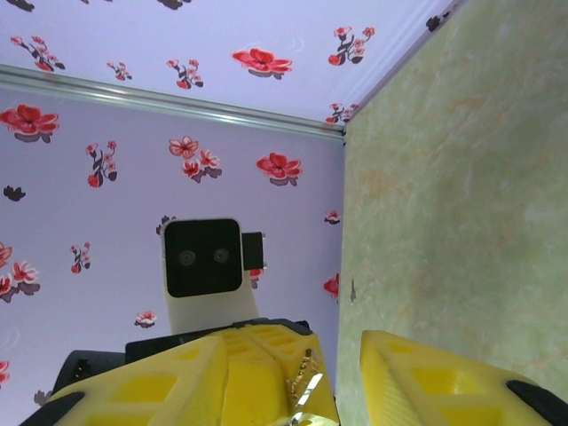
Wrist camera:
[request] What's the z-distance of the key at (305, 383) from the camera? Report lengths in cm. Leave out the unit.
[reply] 11
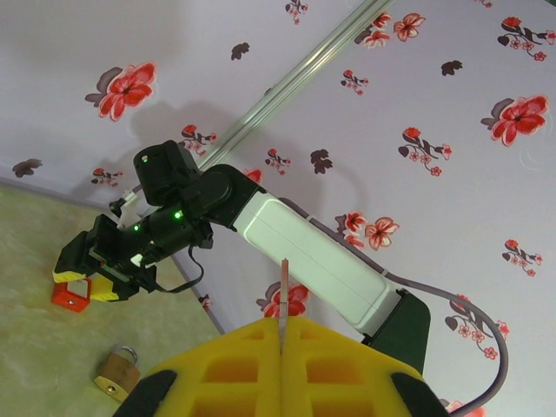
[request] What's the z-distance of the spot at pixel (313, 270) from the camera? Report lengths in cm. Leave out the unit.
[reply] 34
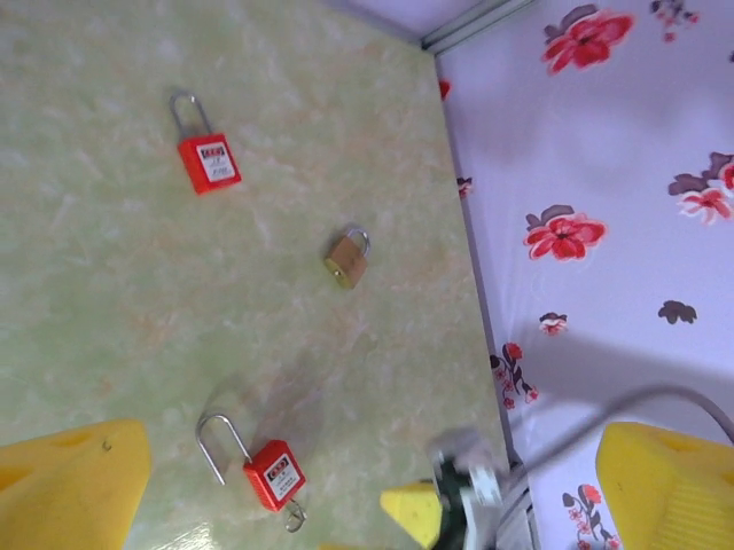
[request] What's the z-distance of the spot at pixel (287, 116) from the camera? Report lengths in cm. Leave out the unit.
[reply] 49
